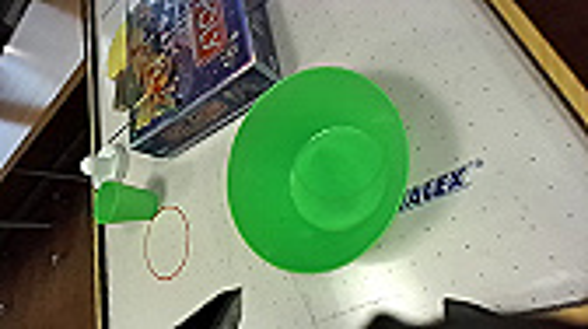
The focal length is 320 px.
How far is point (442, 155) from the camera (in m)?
0.30
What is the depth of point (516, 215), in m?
0.26
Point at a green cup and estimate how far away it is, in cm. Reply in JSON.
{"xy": [127, 204], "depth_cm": 51.2}
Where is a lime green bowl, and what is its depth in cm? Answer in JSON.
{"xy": [320, 159], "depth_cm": 38.0}
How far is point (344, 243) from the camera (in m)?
0.31
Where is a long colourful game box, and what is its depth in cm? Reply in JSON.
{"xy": [201, 71], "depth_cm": 42.6}
